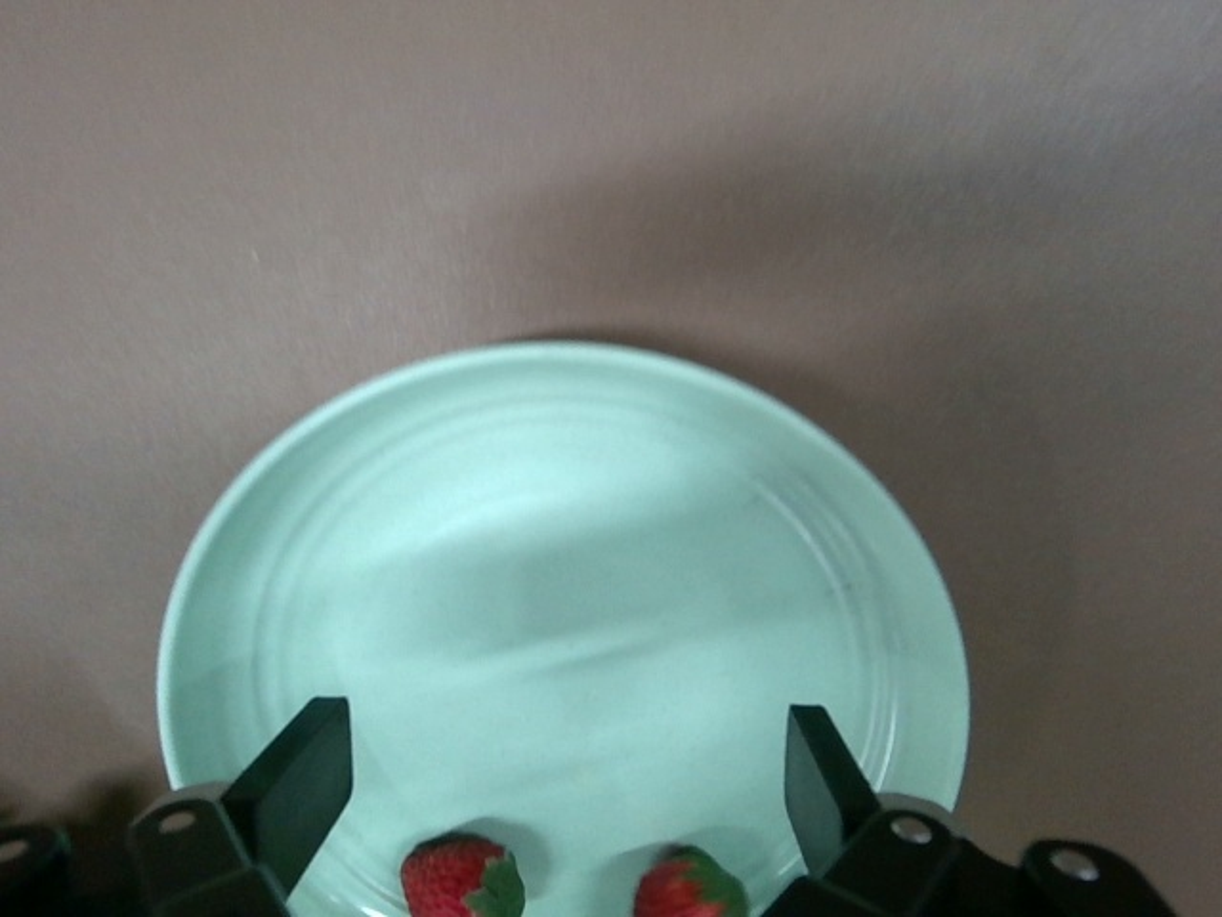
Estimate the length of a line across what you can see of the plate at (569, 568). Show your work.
Physical span ~ 18.8 cm
Opposite edges: (165, 629), (957, 629)
Span in the image = 957 - 165 = 792 px
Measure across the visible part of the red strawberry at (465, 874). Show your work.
Physical span ~ 3.3 cm
Opposite edges: (401, 874), (518, 874)
Span in the image = 518 - 401 = 117 px
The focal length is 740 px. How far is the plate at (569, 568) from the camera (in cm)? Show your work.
Depth = focal length * physical span / span in the image = 740 * 18.8 / 792 = 17.6 cm
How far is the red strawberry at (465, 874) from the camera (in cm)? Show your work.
Depth = focal length * physical span / span in the image = 740 * 3.3 / 117 = 20.9 cm
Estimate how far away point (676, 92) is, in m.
0.168
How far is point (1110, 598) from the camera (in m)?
0.198
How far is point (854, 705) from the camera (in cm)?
19.5
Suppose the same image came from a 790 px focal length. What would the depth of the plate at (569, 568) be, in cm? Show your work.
Depth = focal length * physical span / span in the image = 790 * 18.8 / 792 = 18.8 cm
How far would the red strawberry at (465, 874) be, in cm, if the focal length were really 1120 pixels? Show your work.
Depth = focal length * physical span / span in the image = 1120 * 3.3 / 117 = 31.6 cm
